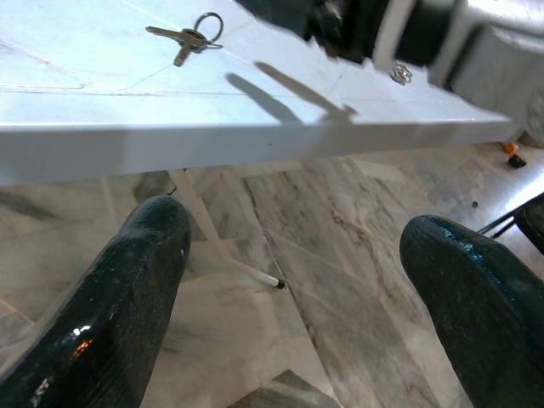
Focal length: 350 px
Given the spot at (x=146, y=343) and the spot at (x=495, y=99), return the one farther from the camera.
the spot at (x=495, y=99)
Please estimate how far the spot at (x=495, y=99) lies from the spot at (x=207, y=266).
87.7cm
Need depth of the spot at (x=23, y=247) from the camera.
83.7cm
